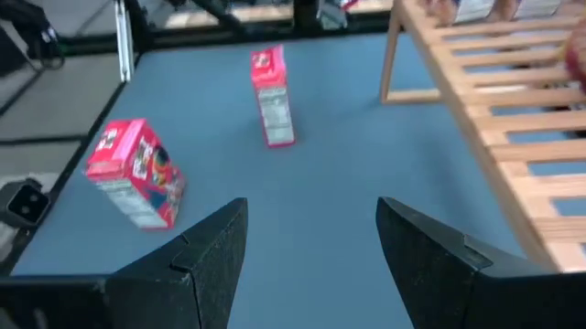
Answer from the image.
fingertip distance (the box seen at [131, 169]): 24.9 centimeters.
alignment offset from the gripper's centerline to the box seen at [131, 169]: 16.8 centimeters to the left and 5.3 centimeters down.
